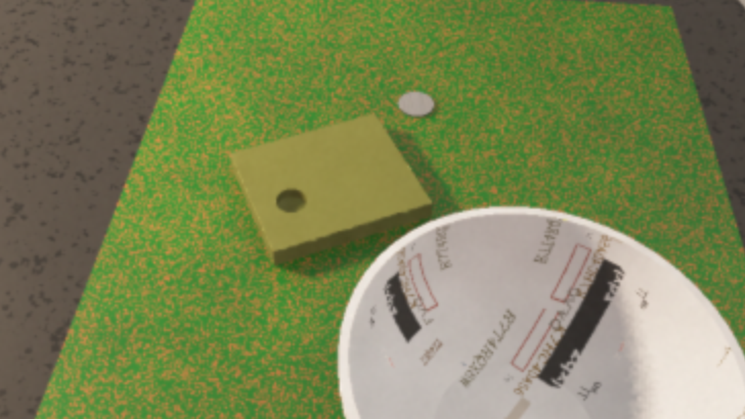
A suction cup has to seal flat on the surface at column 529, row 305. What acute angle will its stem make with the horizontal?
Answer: 44°
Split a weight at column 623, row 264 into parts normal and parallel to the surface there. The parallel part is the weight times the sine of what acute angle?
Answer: 82°
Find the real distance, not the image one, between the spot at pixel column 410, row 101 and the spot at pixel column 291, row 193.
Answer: 11 centimetres
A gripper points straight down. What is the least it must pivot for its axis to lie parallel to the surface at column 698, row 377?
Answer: 21°
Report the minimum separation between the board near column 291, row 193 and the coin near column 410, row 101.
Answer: 2 centimetres
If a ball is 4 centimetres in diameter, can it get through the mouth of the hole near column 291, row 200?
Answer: no
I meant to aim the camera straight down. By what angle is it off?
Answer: 40°
